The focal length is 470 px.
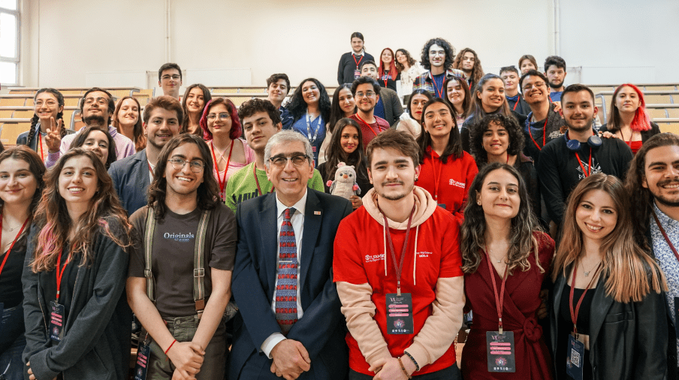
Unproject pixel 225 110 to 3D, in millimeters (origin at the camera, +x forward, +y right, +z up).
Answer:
(3149, -763, 536)

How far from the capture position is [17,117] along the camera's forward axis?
7.75m

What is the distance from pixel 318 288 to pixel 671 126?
6.26 m

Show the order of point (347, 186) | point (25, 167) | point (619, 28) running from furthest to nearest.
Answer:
1. point (619, 28)
2. point (347, 186)
3. point (25, 167)

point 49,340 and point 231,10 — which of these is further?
point 231,10

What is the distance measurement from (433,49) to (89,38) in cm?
979

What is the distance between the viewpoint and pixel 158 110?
115 inches

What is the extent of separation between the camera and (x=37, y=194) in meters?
2.53

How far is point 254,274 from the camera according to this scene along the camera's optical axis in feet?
6.96

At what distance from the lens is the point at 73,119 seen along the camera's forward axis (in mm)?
6532

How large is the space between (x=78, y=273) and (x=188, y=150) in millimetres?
730

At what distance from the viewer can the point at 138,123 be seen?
3958mm

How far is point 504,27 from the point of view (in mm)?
10384

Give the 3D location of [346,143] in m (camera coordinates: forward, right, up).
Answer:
(3.43, 0.05, 0.34)

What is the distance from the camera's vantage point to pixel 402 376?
1.87 m

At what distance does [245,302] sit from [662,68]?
11421mm

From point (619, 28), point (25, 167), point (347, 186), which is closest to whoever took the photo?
point (25, 167)

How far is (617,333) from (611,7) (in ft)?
34.8

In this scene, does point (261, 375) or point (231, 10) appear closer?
point (261, 375)

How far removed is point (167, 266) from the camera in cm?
212

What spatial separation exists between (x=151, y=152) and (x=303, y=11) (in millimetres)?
8951

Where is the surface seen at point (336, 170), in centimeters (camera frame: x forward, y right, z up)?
(324, -2, 14)

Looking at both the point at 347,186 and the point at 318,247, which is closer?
the point at 318,247
